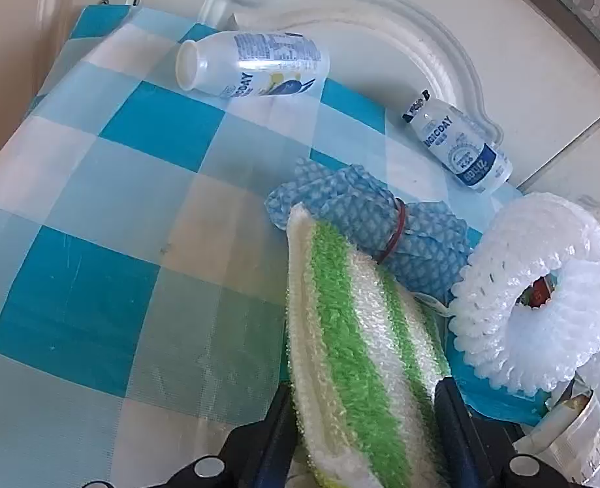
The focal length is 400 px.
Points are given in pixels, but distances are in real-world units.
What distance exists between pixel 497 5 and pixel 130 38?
263 mm

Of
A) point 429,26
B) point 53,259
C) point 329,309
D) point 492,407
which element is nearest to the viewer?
point 329,309

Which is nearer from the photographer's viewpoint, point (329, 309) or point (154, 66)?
point (329, 309)

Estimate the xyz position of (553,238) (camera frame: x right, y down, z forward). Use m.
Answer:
(0.093, -0.004, 0.128)

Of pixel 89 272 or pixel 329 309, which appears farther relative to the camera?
pixel 89 272

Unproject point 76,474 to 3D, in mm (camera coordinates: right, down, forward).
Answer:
(-78, 71, 101)

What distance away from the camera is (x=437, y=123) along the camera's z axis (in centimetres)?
28.6

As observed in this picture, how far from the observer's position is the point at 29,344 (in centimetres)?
11.7

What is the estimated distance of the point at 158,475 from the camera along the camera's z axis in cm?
11.3

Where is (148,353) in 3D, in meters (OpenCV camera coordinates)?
(-0.057, 0.038, 0.136)

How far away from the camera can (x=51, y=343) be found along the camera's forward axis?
0.397 ft

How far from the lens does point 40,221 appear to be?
14.3 cm

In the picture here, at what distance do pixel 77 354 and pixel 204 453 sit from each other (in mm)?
57

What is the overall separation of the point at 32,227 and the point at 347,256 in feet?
0.429

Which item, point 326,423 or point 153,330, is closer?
point 326,423

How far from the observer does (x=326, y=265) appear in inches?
5.21

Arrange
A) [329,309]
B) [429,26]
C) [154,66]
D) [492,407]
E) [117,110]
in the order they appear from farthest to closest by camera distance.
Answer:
[429,26]
[154,66]
[117,110]
[492,407]
[329,309]

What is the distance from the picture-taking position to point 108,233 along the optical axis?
0.155 meters

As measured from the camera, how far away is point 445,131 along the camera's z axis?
11.22 inches

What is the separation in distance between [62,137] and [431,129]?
0.825 ft

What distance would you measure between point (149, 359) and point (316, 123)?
0.188 m

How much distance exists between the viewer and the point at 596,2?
0.622 feet
